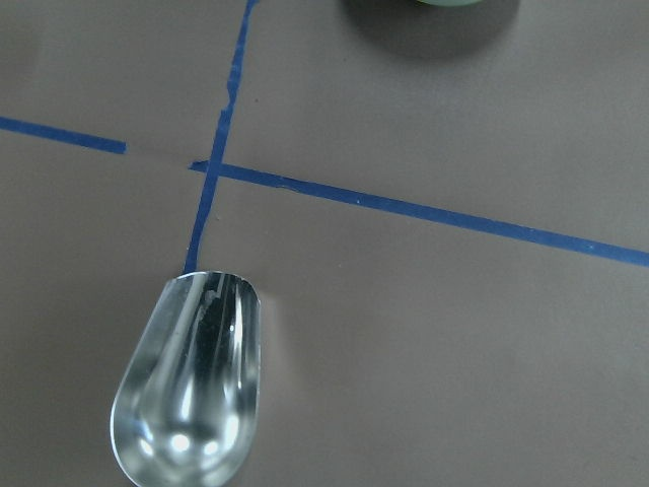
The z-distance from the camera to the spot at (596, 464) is 33 centimetres.
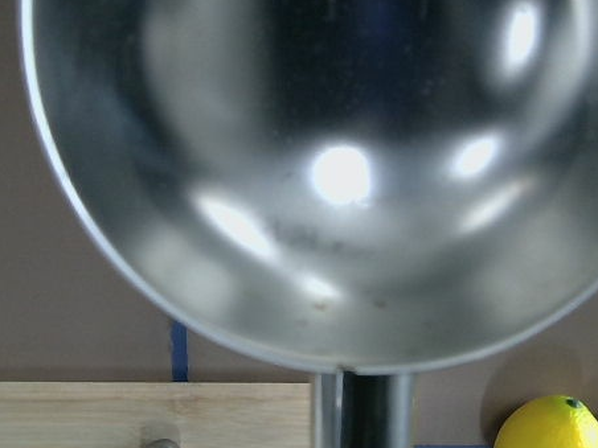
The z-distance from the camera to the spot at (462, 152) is 12 centimetres.
